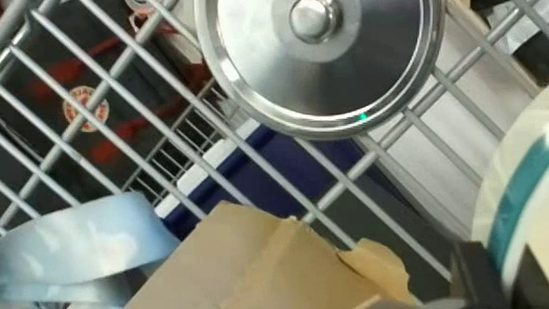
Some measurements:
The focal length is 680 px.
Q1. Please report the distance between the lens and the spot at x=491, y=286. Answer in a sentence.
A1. Looking through the camera, the spot at x=491, y=286 is about 13.5 centimetres away.

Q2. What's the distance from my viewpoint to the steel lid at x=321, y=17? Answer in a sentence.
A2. The estimated depth of the steel lid at x=321, y=17 from the camera is 27.3 centimetres.

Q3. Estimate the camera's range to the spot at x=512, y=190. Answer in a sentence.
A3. Looking through the camera, the spot at x=512, y=190 is about 15.9 centimetres away.

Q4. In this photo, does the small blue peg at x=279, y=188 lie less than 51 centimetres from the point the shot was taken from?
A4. This image doesn't seem to have a small blue peg in it.

